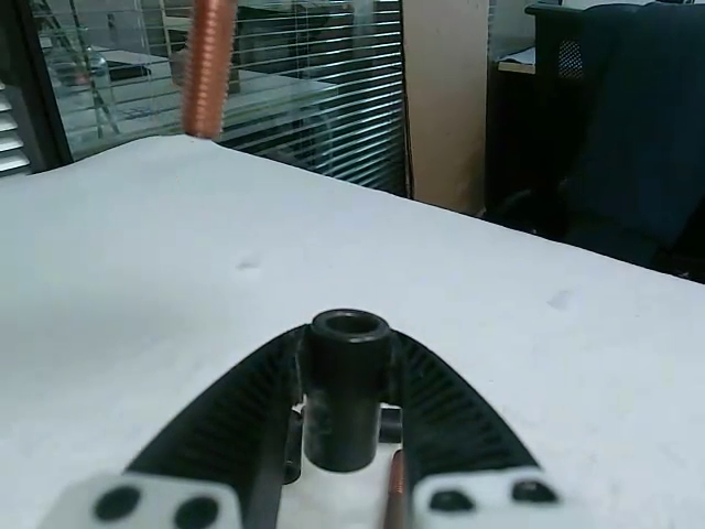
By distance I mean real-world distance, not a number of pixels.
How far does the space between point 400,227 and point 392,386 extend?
0.302 metres

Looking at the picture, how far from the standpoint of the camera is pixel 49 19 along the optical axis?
1.583 feet

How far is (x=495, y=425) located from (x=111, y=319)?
29.2cm

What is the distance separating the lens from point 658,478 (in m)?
0.224

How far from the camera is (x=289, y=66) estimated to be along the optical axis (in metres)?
0.746

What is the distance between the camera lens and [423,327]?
31.1 cm

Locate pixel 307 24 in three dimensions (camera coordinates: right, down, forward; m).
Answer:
(-0.061, -0.355, 0.765)

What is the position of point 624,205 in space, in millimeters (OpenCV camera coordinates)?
(203, -38, 369)

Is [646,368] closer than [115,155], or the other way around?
[646,368]

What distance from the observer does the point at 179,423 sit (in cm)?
9.3

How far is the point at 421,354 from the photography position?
120mm

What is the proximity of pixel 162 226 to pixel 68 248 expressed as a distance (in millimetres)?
71

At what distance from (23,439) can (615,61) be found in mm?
433

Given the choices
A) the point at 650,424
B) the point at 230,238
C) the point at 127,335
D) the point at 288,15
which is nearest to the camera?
the point at 650,424

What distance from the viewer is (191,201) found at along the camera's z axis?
0.460 m

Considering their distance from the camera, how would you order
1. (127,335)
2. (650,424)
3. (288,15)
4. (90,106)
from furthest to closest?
(288,15) > (90,106) > (127,335) > (650,424)

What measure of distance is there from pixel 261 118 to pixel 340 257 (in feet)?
1.261

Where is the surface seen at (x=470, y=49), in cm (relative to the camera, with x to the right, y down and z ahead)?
(22.2, -37.6, 90.3)

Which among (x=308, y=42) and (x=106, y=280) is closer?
(x=106, y=280)

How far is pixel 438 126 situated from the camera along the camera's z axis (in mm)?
899

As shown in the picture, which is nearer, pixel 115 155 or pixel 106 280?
pixel 106 280

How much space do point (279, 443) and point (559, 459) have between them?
185 millimetres

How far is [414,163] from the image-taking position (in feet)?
2.963
